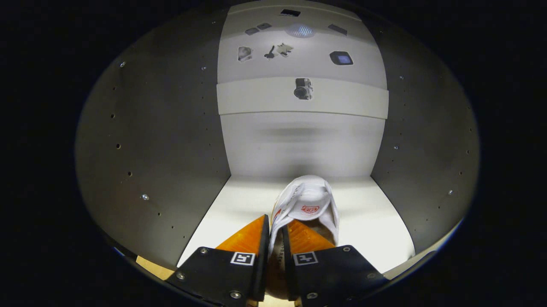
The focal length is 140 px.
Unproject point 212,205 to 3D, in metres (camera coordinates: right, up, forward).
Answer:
(-0.119, -0.098, 0.226)

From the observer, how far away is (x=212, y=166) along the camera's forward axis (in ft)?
0.81

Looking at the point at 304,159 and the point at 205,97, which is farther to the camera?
the point at 304,159

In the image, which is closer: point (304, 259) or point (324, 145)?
point (304, 259)

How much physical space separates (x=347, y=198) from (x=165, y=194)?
0.963 feet

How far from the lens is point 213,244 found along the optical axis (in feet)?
0.48

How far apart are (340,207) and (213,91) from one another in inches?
13.52

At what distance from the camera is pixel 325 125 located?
0.25 m

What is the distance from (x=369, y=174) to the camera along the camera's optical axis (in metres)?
0.29

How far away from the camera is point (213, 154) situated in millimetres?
250

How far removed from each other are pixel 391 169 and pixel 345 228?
0.16 meters

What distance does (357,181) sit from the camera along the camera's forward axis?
0.28 meters

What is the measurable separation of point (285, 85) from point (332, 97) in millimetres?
90

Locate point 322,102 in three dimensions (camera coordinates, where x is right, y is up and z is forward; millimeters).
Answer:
(84, 120, 229)

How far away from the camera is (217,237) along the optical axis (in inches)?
6.34

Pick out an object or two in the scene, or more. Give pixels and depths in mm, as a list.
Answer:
- white back wall (299,145): 274 mm
- shoe cabinet (239,200): 243 mm

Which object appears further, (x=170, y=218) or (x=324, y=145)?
(x=324, y=145)

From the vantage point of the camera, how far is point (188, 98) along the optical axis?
0.527 feet
